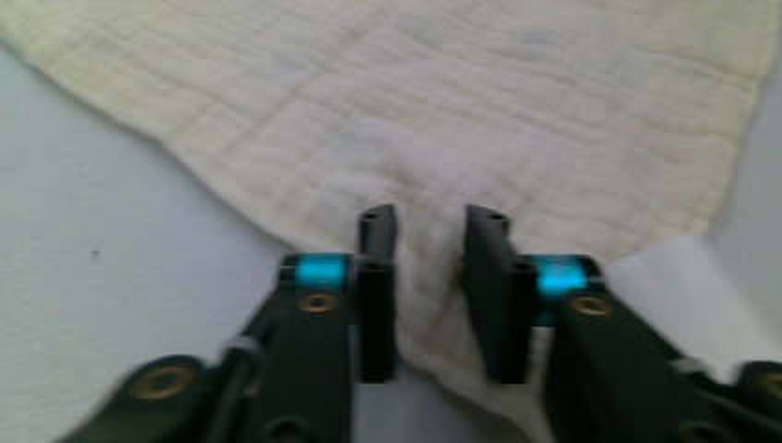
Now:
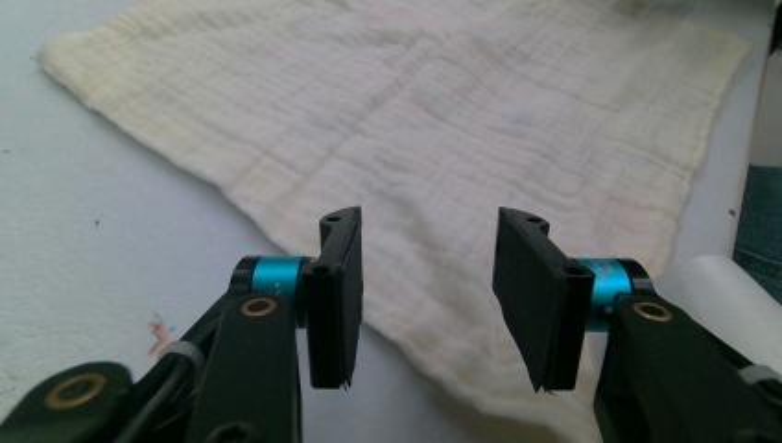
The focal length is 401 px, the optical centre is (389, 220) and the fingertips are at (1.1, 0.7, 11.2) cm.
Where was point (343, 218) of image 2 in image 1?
[380, 216]
